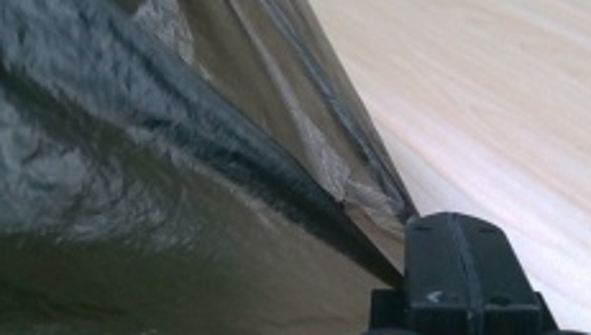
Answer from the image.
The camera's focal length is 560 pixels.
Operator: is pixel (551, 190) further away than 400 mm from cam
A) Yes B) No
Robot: B
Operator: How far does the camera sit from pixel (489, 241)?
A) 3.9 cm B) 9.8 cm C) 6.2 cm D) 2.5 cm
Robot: B
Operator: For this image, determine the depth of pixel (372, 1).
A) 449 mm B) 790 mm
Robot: A
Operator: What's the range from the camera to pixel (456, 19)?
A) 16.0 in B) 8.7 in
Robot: A
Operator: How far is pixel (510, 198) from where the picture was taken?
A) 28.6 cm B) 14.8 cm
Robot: A
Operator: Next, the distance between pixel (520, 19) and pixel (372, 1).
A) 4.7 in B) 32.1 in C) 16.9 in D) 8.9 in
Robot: A
